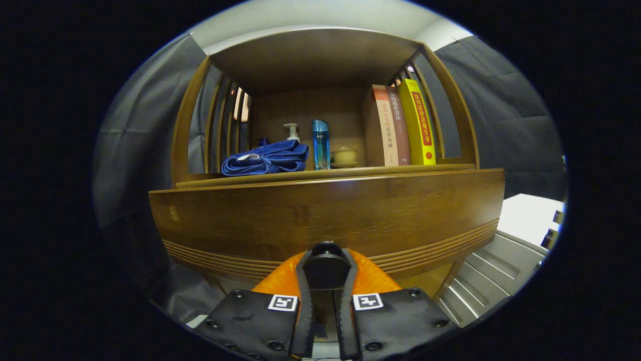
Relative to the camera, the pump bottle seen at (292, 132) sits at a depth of 570 millimetres.
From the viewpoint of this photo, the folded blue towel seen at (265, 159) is 337 millimetres away.
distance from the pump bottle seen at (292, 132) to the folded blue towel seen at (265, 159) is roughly 284 millimetres
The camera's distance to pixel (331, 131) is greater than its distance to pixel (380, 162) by 144 millimetres.
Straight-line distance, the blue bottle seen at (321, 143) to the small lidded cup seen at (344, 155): 100 millimetres.
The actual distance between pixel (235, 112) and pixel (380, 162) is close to 518 millimetres.
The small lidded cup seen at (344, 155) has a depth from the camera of 518 millimetres.
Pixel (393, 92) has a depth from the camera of 394 millimetres.
